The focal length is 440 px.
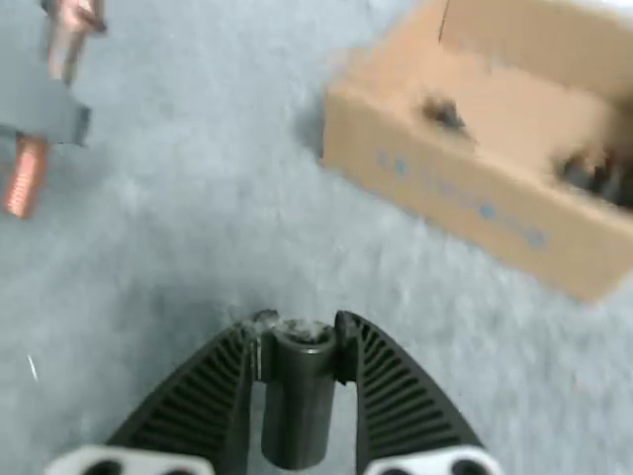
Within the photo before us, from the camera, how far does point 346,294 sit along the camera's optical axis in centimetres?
20.6

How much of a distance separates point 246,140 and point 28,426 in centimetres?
17.4

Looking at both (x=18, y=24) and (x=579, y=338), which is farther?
(x=18, y=24)

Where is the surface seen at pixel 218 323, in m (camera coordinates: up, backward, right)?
(-0.037, -0.196, -0.048)

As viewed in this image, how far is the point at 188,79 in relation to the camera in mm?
296

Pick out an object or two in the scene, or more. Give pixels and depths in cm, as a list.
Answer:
- black sleeve (294, 396): 11.1 cm

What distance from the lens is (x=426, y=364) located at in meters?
0.187

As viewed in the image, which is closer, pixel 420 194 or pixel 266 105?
pixel 420 194

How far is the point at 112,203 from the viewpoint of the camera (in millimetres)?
234

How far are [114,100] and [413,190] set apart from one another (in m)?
0.198

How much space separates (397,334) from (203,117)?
6.99 inches

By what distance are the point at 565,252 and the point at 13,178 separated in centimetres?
20.7

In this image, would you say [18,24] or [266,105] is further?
[18,24]

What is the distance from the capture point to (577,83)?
286mm

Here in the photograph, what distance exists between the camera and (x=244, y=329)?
0.371 feet

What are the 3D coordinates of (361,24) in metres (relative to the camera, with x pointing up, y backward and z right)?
(0.161, -0.338, 0.025)

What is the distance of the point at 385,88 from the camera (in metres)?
0.268

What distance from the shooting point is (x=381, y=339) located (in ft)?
0.364
